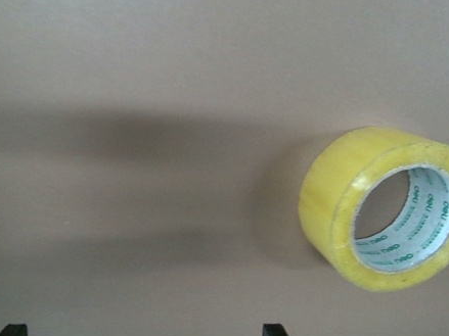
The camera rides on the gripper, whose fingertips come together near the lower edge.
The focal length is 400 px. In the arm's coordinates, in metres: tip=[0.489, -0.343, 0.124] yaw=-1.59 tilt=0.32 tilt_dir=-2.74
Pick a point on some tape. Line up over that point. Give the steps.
Tape: at (398, 257)
Spot straight below the gripper: (131, 207)
Offset right in the image: about 0.192 m
Offset up in the image: about -0.044 m
Image right, in the arm's axes = (cos(yaw), sin(yaw)) = (cos(-1.59), sin(-1.59)) = (-0.019, -1.000)
Image up, in the arm's axes = (-sin(yaw), cos(yaw)) = (1.000, -0.019)
Move = offset right * image right + offset up * image up = 0.192 * (-0.019, -1.000) + (-0.044) * (1.000, -0.019) = (-0.048, -0.191) m
New position = tip + move = (0.489, -0.343) + (-0.048, -0.191) = (0.441, -0.534) m
Distance to move = sqrt((-0.048)^2 + (-0.191)^2) = 0.197 m
Already lined up (within 0.02 m)? 0.197 >= 0.02, so no
